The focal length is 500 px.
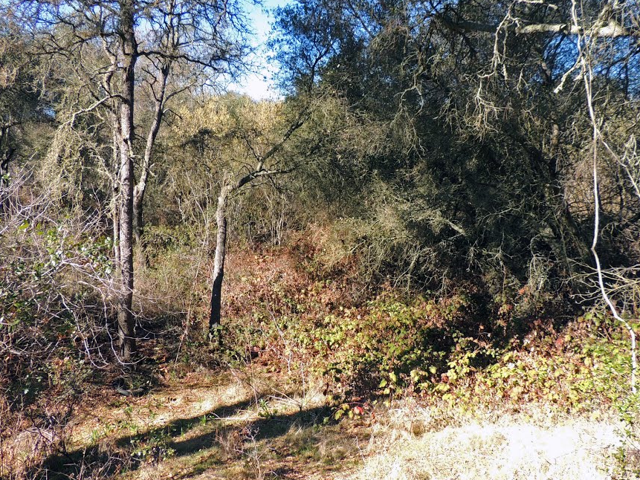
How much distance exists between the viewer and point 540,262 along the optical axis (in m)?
9.12

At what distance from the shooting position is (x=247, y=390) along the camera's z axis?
335 inches

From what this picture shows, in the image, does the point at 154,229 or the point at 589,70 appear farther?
the point at 154,229

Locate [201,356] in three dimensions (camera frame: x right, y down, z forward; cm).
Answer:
(-226, 221, 948)

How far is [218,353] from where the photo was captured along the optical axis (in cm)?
967

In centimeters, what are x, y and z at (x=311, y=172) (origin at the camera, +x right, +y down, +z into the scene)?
(-18, -147, 1083)

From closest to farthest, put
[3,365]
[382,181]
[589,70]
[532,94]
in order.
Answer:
1. [589,70]
2. [3,365]
3. [532,94]
4. [382,181]

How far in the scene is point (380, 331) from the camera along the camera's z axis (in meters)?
9.04

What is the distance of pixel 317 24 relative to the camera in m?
10.4

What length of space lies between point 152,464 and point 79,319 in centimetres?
226

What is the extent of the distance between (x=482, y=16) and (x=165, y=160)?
8.62m

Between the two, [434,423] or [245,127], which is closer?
[434,423]

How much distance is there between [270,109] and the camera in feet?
44.5

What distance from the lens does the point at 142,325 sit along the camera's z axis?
10621 mm

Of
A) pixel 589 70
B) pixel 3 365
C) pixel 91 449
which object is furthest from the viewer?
pixel 91 449

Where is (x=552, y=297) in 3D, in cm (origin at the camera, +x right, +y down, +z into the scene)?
(437, 108, 932)

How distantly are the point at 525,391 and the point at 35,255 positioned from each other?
7.09m

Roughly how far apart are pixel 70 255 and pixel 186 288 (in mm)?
5581

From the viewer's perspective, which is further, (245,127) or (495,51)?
(245,127)

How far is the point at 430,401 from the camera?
7.78 m

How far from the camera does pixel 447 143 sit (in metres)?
9.34

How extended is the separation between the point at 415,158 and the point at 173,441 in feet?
21.4

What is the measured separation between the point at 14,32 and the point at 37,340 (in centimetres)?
513
